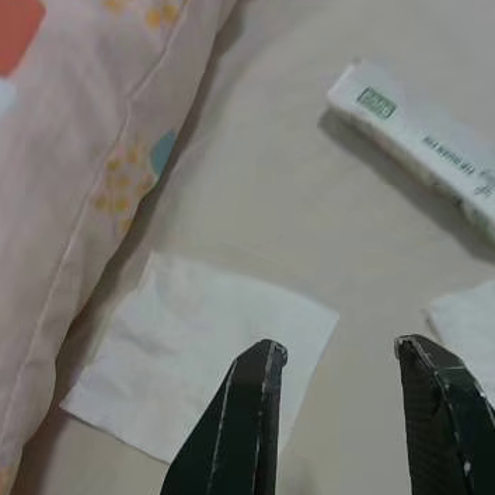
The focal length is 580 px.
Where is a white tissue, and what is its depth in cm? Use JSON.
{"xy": [174, 335], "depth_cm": 28.2}
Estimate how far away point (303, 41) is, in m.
0.398
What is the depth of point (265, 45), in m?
0.398
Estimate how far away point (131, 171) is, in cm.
28.2
